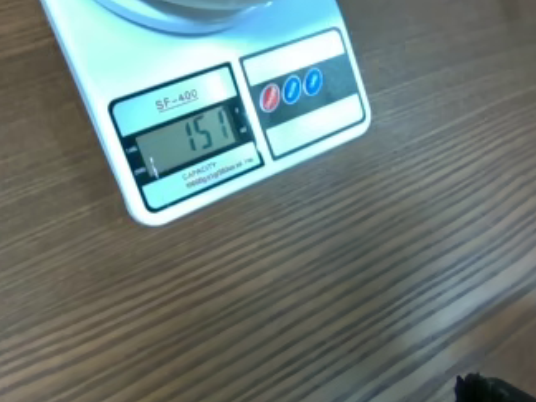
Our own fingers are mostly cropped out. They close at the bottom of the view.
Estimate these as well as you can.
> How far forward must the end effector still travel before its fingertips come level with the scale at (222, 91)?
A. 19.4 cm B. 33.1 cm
A. 19.4 cm
